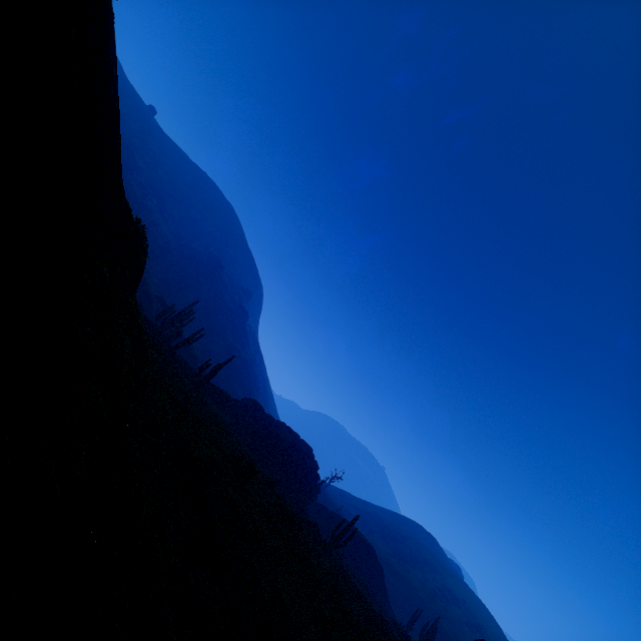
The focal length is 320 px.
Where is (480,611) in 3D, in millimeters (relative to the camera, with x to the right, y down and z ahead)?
(33333, 60710, 66875)

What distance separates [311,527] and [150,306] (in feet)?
126

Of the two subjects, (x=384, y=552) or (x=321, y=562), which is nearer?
(x=321, y=562)

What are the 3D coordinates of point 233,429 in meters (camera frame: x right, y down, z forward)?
(-7.85, 9.84, 29.03)

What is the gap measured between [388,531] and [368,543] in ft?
130

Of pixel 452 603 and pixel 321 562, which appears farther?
pixel 452 603

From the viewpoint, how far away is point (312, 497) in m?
37.6

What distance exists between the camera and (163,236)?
73.6 meters

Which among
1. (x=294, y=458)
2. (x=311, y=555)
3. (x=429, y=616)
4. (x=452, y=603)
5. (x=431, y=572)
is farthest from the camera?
(x=431, y=572)

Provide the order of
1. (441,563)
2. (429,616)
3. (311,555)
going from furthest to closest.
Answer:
(441,563) → (429,616) → (311,555)

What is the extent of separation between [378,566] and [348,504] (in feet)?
141

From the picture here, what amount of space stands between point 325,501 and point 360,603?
55.2 meters

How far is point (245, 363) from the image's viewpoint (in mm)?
75000

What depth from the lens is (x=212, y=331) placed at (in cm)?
6944

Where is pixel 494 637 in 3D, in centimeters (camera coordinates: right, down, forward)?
(3392, 6188, 6256)

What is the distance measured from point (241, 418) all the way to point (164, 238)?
55408 millimetres

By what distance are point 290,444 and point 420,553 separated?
58.2 metres

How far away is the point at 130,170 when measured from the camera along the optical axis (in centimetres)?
7319

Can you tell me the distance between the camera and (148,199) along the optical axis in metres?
75.8

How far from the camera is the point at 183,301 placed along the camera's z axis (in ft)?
218

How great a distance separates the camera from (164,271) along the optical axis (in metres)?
67.0

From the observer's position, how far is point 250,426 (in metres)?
34.4
